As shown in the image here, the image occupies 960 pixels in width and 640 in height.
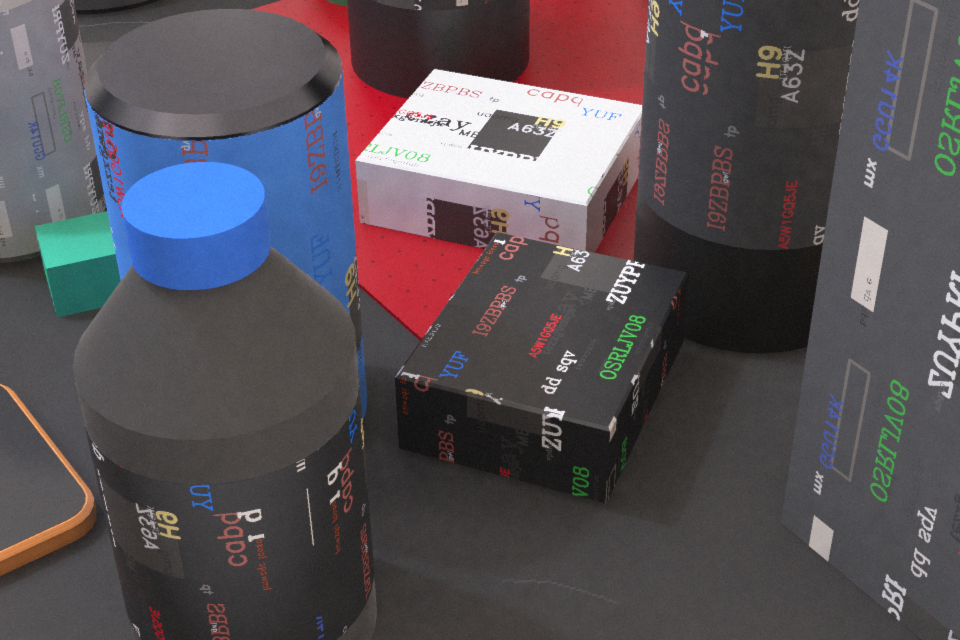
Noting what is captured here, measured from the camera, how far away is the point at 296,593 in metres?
0.353

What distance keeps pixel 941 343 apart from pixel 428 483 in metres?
0.158

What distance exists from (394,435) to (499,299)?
0.170 ft

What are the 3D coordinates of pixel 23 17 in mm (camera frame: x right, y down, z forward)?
(-145, -96, 480)

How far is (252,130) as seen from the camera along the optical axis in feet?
1.202

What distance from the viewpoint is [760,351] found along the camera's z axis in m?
0.481

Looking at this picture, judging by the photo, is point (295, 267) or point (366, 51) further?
point (366, 51)

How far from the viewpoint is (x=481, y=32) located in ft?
1.974

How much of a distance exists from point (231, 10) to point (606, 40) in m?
0.277

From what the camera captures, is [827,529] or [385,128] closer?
[827,529]

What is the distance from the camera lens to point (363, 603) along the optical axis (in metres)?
0.379

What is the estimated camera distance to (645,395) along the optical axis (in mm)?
446

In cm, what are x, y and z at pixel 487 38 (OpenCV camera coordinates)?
(0.3, -11.3, 60.5)

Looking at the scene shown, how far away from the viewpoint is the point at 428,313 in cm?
50.1

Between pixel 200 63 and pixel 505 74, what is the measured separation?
0.251 metres

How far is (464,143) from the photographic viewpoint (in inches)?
21.03

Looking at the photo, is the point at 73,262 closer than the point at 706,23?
No

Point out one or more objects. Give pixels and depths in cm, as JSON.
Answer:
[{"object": "box", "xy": [500, 163], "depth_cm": 52.3}]
